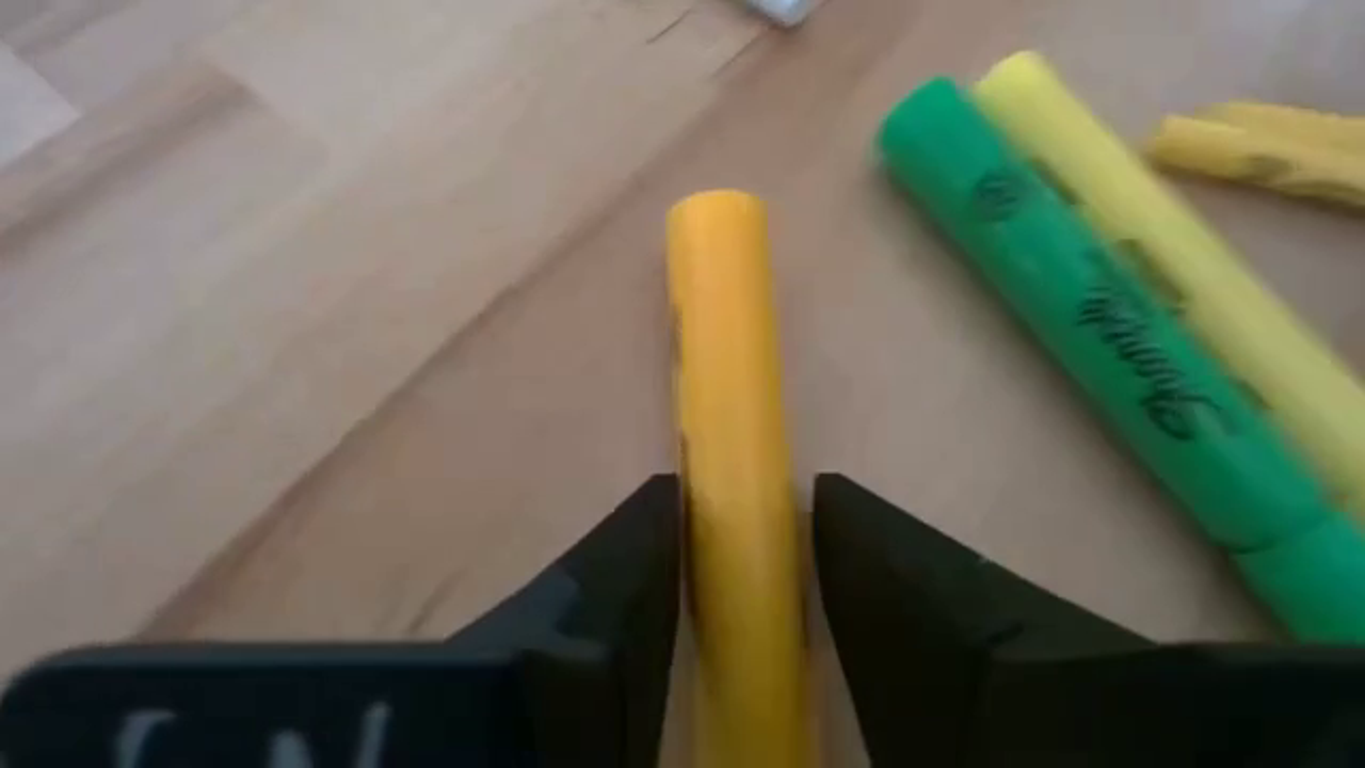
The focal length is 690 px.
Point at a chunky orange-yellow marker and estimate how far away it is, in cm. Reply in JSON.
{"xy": [732, 406], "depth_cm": 10.3}
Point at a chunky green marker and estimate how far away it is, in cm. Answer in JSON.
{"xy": [1088, 365], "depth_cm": 11.7}
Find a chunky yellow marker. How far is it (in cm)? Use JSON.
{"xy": [1174, 254], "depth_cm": 12.0}
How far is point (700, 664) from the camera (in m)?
0.097
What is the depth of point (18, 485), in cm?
11.3
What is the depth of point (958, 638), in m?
0.061
